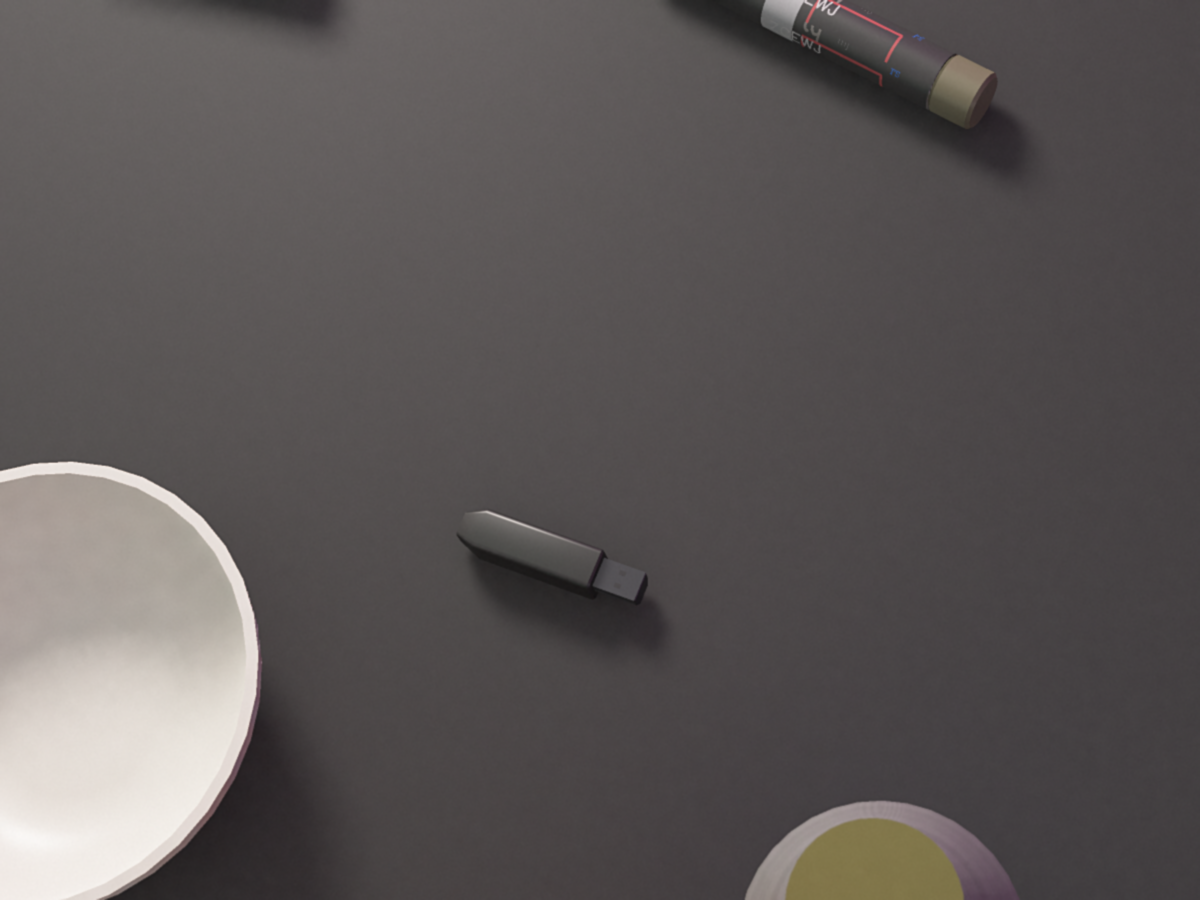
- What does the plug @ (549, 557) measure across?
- 13 millimetres
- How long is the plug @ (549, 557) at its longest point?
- 52 millimetres
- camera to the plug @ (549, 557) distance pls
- 547 millimetres
